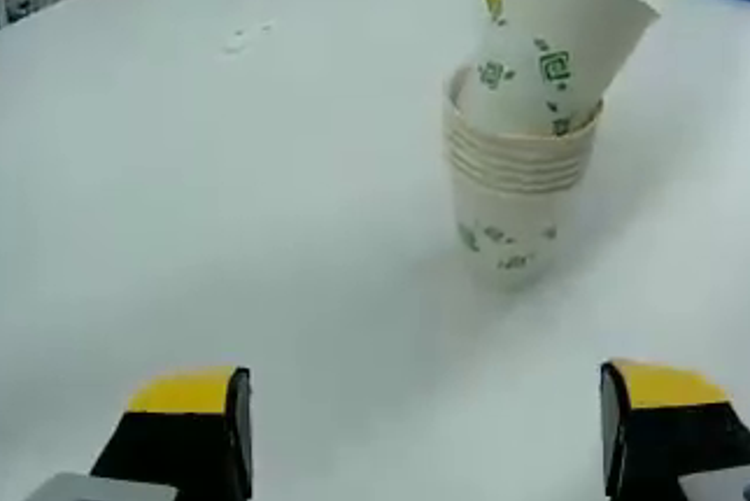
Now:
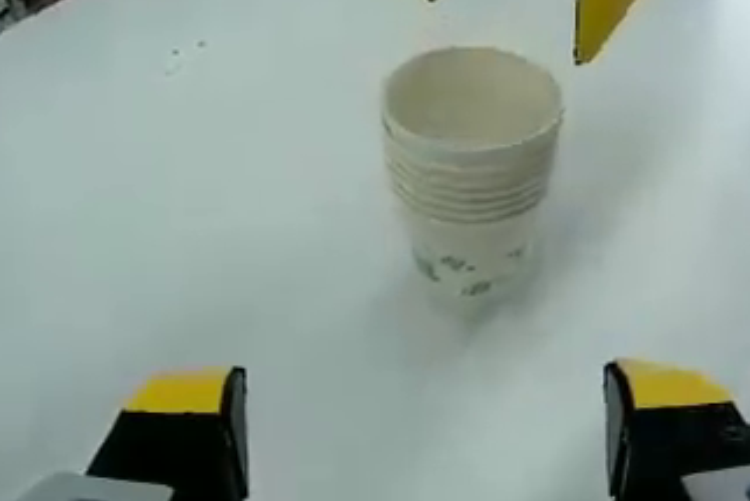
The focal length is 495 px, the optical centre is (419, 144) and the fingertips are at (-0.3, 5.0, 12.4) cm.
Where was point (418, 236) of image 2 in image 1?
[463, 208]
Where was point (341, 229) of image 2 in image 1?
[386, 211]
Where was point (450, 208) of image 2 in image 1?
[494, 177]
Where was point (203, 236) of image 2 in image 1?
[250, 209]
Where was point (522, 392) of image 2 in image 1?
[545, 375]
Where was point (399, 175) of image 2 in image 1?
[455, 143]
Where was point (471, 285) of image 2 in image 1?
[508, 258]
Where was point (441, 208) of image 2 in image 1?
[487, 175]
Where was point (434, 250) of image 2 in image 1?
[477, 219]
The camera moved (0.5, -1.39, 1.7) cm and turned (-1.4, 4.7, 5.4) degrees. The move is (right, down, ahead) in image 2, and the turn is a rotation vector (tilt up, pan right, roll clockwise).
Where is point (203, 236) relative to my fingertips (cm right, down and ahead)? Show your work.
Match in image 1: (250, 209)
Lens distortion: too large to triangulate
Depth by eye: about 30.5 cm
Right of the camera: about -14.5 cm
Down from the camera: about 6.2 cm
Offset = (right, down, depth) - fingertips = (-14.5, 6.2, 30.5) - (-0.3, 5.0, 12.4) = (-14.2, 1.2, 18.1) cm
Would the fingertips close on that exact spot? no
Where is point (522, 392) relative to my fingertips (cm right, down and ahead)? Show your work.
Match in image 1: (545, 375)
Lens distortion: too large to triangulate
Depth by eye: about 21.5 cm
Right of the camera: about 5.0 cm
Down from the camera: about 12.1 cm
Offset = (right, down, depth) - fingertips = (5.0, 12.1, 21.5) - (-0.3, 5.0, 12.4) = (5.3, 7.1, 9.1) cm
Would the fingertips close on that exact spot? no
